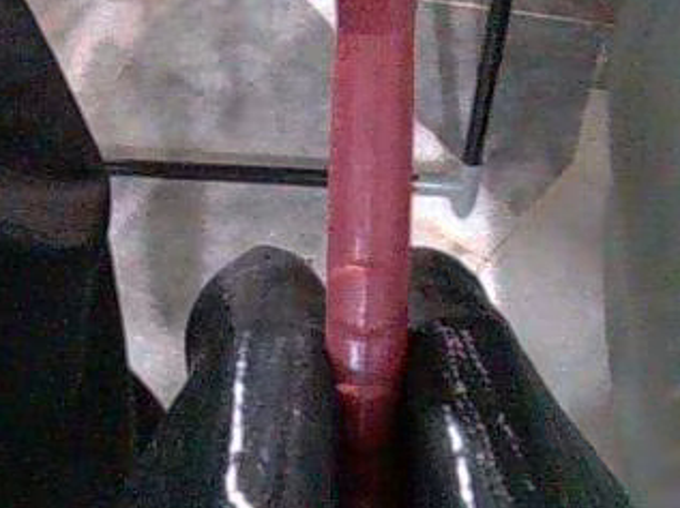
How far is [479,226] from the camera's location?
2.726 ft

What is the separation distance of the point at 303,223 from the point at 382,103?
2.511 feet

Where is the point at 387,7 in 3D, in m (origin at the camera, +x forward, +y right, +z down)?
(0.069, 0.004, -0.020)

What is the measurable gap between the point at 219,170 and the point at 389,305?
79.4cm

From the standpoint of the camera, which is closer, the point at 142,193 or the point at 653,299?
the point at 653,299

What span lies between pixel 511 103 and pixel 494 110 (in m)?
0.02

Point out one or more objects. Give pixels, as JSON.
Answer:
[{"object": "red hanger", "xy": [382, 41]}]

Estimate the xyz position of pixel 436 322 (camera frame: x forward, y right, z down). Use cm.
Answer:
(7.3, 0.8, 0.6)

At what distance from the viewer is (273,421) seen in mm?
64

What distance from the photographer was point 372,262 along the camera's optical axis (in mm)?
71

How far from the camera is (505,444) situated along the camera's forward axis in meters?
0.06

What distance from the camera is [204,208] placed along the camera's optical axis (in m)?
0.84

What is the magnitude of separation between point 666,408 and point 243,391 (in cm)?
46.7

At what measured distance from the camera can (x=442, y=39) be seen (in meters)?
0.91

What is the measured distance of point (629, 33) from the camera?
572mm

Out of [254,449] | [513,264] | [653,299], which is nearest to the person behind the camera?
[254,449]

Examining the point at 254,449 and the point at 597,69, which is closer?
the point at 254,449

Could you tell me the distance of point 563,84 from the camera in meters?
0.88
